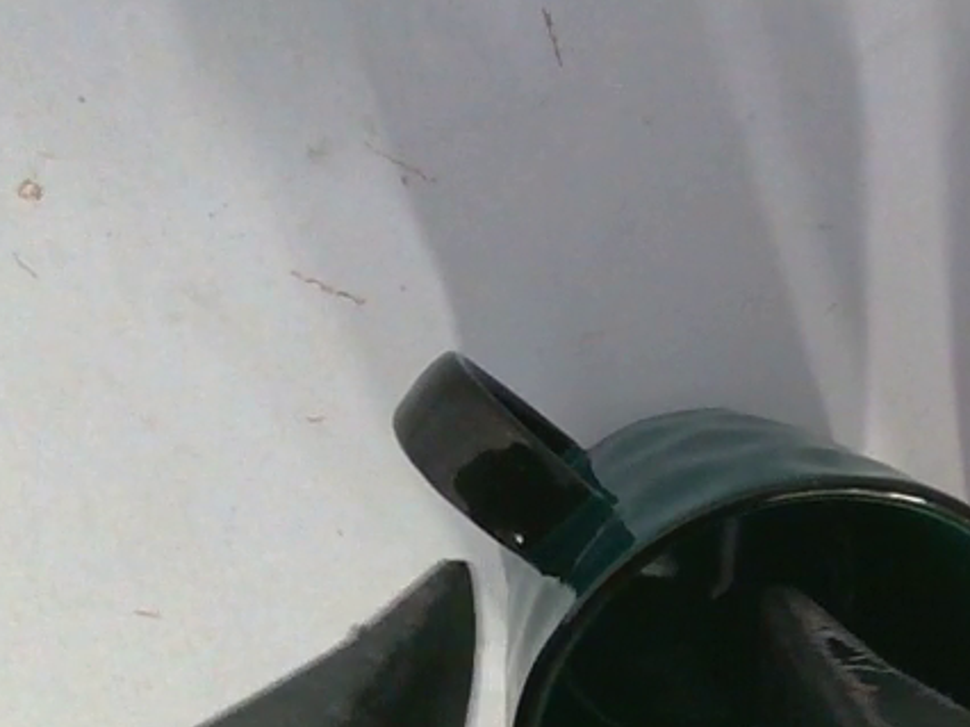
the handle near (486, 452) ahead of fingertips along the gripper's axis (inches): 0.4
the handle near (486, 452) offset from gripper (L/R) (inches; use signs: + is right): -0.7
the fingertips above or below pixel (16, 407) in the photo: below
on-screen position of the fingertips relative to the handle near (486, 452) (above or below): below
